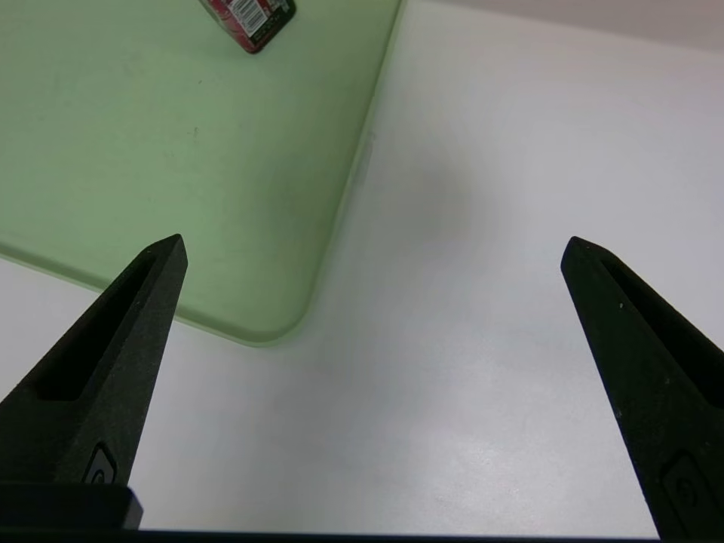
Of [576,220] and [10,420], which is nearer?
[10,420]

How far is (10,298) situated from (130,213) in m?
0.11

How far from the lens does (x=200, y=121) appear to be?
0.995 ft

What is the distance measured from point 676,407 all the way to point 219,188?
10.61 inches

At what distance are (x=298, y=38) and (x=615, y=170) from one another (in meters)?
0.20

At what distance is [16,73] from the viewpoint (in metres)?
0.32

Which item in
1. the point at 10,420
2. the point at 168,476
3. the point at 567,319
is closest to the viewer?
the point at 10,420

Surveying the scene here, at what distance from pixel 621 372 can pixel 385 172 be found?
21.1 centimetres

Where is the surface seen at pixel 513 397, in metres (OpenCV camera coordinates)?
(0.083, 0.069, 0.273)

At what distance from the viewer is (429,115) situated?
288 millimetres

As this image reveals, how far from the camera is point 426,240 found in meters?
0.28

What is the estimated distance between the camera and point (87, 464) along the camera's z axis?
0.07 meters

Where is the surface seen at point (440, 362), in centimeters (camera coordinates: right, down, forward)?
(4.4, 5.1, 27.9)

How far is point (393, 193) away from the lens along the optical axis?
288mm

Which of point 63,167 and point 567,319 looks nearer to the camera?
point 567,319

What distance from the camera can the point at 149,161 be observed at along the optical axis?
12.06 inches

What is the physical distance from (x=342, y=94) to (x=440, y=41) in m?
0.07

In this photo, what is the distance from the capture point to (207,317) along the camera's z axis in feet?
0.97

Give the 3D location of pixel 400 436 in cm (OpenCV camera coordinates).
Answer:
(2.2, 9.4, 27.9)

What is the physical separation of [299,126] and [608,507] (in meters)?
0.27

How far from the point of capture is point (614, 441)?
0.27 metres

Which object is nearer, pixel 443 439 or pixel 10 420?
pixel 10 420

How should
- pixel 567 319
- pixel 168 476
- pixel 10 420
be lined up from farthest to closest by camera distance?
pixel 168 476 → pixel 567 319 → pixel 10 420
